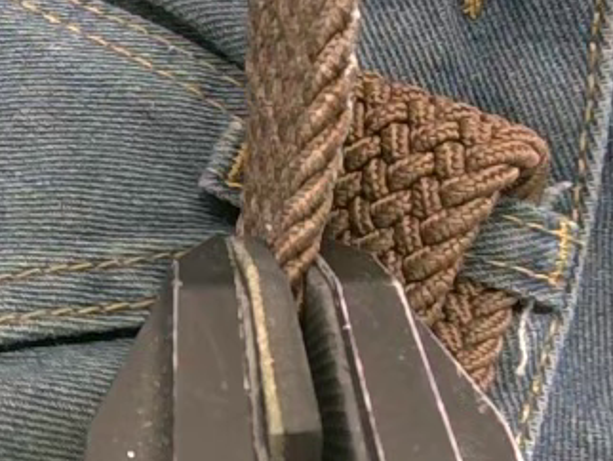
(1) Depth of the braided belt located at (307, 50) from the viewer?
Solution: Estimated at 7.9 centimeters.
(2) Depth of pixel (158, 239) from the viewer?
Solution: Estimated at 10.3 centimeters.
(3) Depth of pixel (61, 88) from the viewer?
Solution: Estimated at 10.7 centimeters.
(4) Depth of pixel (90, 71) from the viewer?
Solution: Estimated at 10.9 centimeters.
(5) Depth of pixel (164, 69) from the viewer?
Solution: Estimated at 11.2 centimeters.
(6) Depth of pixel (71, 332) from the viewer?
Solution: Estimated at 9.5 centimeters.
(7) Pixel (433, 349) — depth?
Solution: Maybe 6.9 centimeters.
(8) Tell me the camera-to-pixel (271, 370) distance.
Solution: Roughly 6.4 centimeters from the viewpoint.
